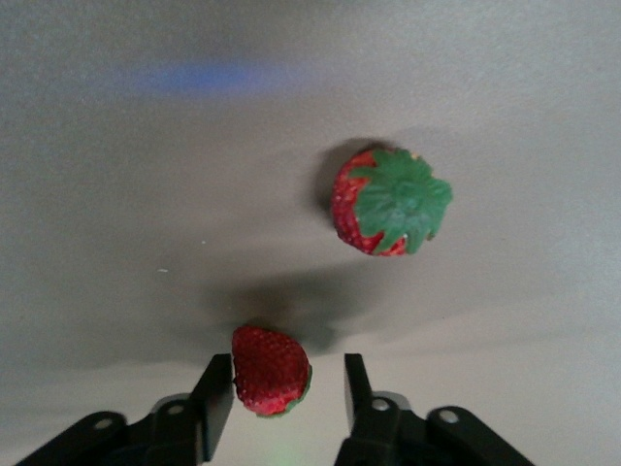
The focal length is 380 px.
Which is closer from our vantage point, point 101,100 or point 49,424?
point 101,100

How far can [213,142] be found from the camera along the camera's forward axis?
103 mm

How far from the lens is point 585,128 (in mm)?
116

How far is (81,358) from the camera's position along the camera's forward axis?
0.506 ft

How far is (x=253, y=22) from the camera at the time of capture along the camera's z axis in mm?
86

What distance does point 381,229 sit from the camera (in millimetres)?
96

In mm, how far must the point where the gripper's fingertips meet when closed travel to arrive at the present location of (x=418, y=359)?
69

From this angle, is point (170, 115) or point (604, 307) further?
point (604, 307)

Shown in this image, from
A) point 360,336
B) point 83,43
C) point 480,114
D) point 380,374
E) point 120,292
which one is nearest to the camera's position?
point 83,43

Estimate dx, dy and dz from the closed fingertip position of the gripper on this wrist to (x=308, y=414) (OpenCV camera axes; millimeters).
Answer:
(8, 41, 47)

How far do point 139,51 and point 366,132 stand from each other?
0.200 ft

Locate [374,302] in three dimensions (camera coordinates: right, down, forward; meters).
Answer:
(0.025, 0.028, 0.156)

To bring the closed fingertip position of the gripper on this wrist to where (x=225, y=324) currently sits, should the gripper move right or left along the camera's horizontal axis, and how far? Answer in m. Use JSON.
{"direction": "left", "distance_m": 0.025}

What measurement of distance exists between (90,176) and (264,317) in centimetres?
8.1

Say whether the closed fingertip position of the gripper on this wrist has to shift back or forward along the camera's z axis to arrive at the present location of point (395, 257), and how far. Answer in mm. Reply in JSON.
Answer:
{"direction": "back", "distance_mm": 23}

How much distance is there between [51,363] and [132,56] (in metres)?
0.133

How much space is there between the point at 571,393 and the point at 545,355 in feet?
0.210

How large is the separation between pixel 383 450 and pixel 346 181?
0.218 ft

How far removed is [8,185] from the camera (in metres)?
0.103

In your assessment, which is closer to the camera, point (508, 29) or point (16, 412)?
point (508, 29)

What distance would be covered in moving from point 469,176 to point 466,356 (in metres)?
0.114

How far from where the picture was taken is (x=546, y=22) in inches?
3.72

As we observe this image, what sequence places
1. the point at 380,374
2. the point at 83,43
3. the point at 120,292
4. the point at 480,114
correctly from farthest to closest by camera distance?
the point at 380,374
the point at 120,292
the point at 480,114
the point at 83,43

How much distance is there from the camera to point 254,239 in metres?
0.126

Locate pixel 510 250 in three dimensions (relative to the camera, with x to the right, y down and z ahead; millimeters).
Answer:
(78, 6, 147)

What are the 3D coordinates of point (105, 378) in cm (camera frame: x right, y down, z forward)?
(-9.2, 6.3, 16.4)

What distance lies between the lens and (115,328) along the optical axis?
0.477 feet
